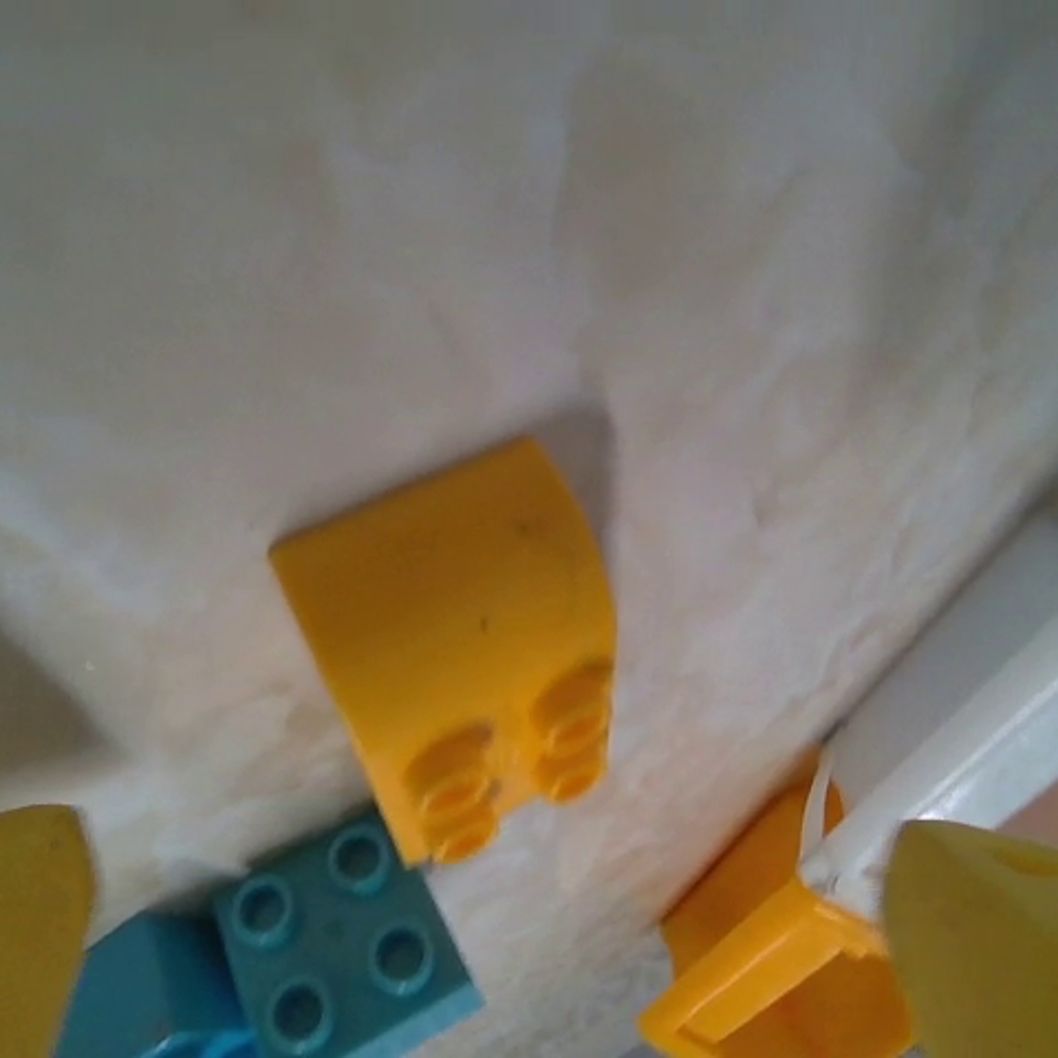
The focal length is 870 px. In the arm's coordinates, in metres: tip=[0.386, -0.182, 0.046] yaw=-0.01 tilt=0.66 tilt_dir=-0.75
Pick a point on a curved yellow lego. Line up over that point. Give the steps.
Curved yellow lego: at (452, 642)
Going straight down, the gripper lands at: (454, 796)
Error right in the image ≈ 0.005 m
Error up in the image ≈ 0.017 m
Image right, in the arm's axes = (cos(yaw), sin(yaw)) = (cos(-0.01), sin(-0.01)) = (1.000, -0.010)
Image up, in the arm's axes = (-sin(yaw), cos(yaw)) = (0.010, 1.000)
Move = error right × image right + error up × image up = 0.005 × (1.000, -0.010) + 0.017 × (0.010, 1.000) = (0.005, 0.017) m
Target = tip + move = (0.386, -0.182) + (0.005, 0.017) = (0.391, -0.165) m
Length of the move = √(0.005² + 0.017²) = 0.018 m
Lined up to begin with (within 0.02 m)? 0.018 < 0.02, so yes
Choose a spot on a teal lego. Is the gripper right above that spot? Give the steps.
Teal lego: at (327, 942)
Going straight down, the gripper lands at: (454, 796)
Error right in the image ≈ -0.020 m
Error up in the image ≈ -0.044 m
Image right, in the arm's axes = (cos(yaw), sin(yaw)) = (cos(-0.01), sin(-0.01)) = (1.000, -0.010)
Image up, in the arm's axes = (-sin(yaw), cos(yaw)) = (0.010, 1.000)
Move = error right × image right + error up × image up = -0.020 × (1.000, -0.010) + (-0.044) × (0.010, 1.000) = (-0.020, -0.044) m
Target = tip + move = (0.386, -0.182) + (-0.020, -0.044) = (0.366, -0.226) m
Length of the move = √((-0.020)² + (-0.044)²) = 0.048 m
Lined up (within 0.02 m)? 0.048 ≥ 0.02, so no
